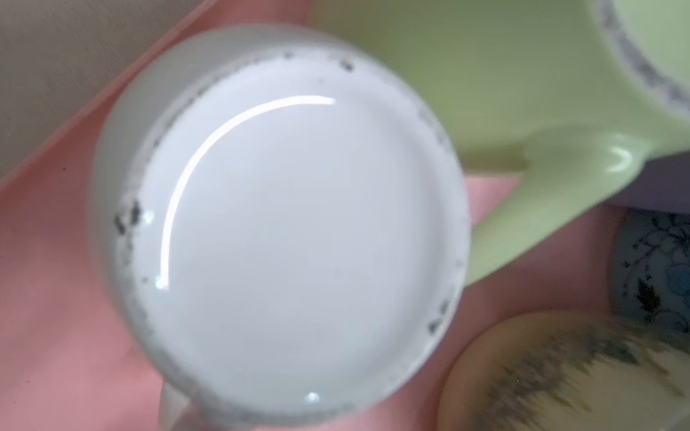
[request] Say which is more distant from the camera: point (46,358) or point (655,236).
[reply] point (655,236)
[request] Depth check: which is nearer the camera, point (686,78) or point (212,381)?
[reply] point (212,381)
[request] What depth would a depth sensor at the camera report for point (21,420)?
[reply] 14.2cm
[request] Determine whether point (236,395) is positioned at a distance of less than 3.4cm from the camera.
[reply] no
